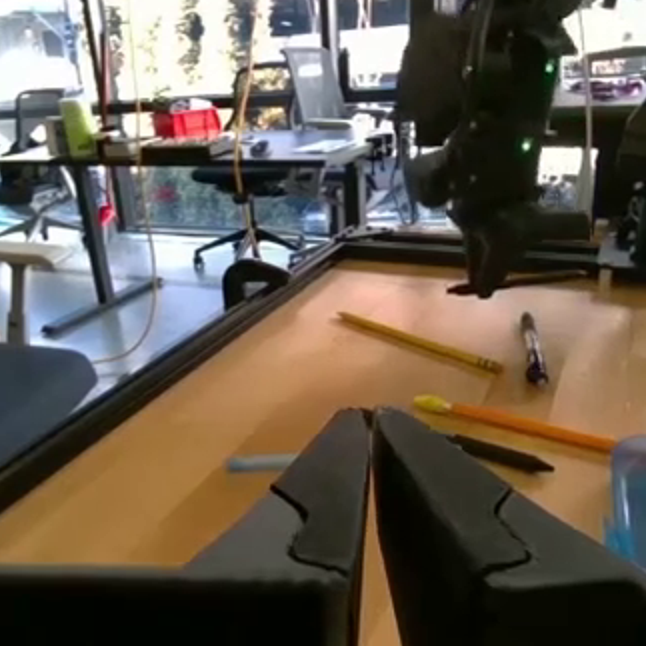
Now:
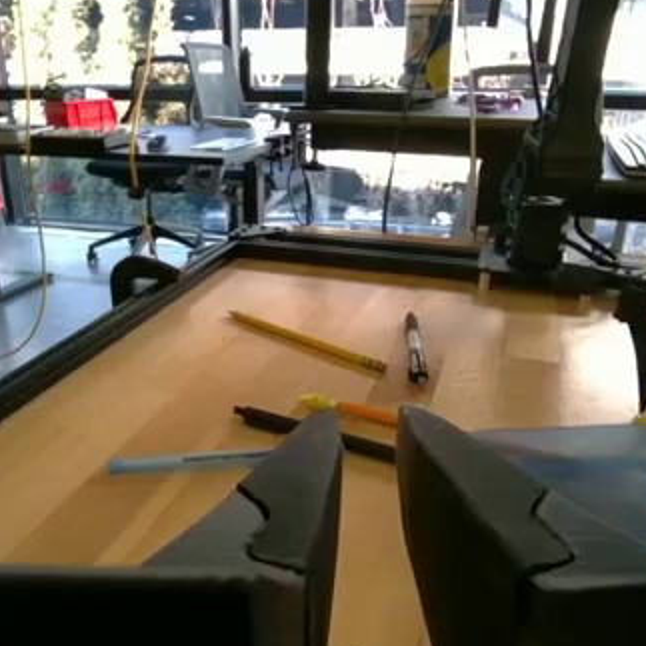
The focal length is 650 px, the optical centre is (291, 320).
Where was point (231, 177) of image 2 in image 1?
[331, 178]
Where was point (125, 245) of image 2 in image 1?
[228, 248]
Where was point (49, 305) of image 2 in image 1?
[158, 308]
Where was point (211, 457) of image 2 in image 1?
hidden
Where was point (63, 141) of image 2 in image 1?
[170, 150]
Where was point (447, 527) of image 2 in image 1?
on the gripper
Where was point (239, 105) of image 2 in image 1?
[338, 106]
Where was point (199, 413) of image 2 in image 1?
[311, 414]
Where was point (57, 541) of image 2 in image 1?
[181, 535]
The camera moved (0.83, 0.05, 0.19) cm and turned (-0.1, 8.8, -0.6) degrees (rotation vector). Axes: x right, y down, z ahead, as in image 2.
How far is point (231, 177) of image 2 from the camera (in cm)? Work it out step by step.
Match in image 1: (331, 178)
Lens distortion: small
Corrected for the turn = (331, 178) rotated by (0.1, -8.8, 0.6) degrees = (232, 176)
Parallax in x = 232 - 231 = 1 px, too small to triangulate
Depth by eye ~ 246.2 cm
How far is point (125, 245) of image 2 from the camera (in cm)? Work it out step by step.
Match in image 1: (228, 248)
Lens distortion: small
Corrected for the turn = (228, 248) rotated by (0.1, -8.8, 0.6) degrees = (126, 244)
Parallax in x = 126 - 125 = 1 px, too small to triangulate
Depth by eye ~ 348.9 cm
